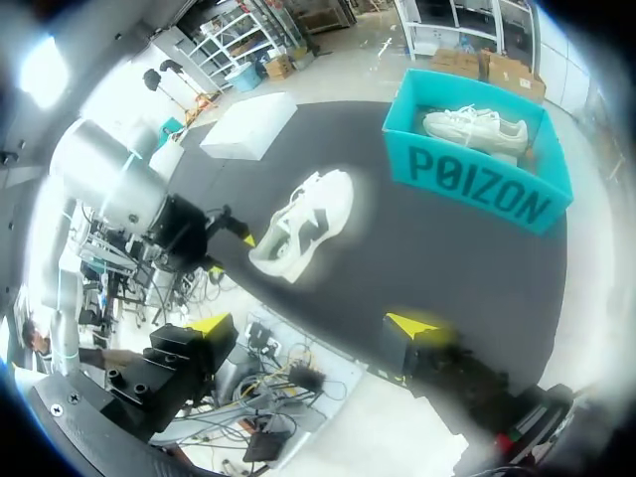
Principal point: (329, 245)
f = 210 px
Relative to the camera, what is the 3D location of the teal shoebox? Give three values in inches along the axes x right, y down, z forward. [12.1, -16.3, 15.5]
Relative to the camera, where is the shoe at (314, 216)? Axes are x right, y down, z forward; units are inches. [0.2, -2.0, 17.0]
